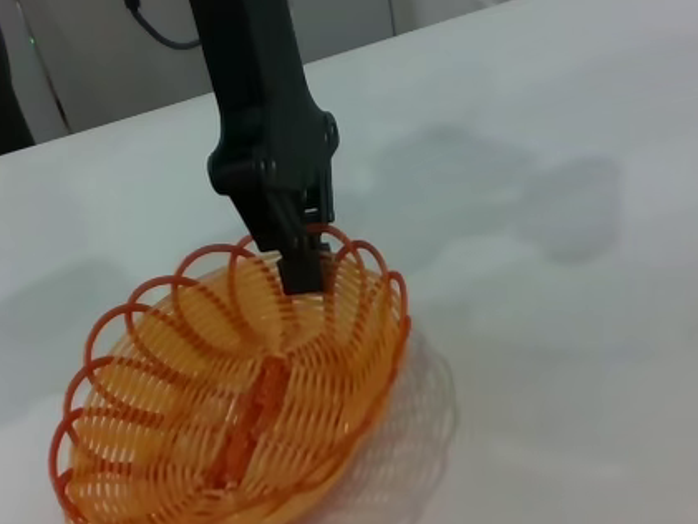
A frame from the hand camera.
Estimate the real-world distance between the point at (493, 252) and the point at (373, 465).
Around 0.161 metres, point to point.
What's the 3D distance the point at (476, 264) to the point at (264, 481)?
Just about 0.192 metres.
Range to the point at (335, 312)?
Estimated at 0.460 metres.
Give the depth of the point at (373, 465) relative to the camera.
0.422 metres.
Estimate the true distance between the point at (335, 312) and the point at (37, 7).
1.518 metres
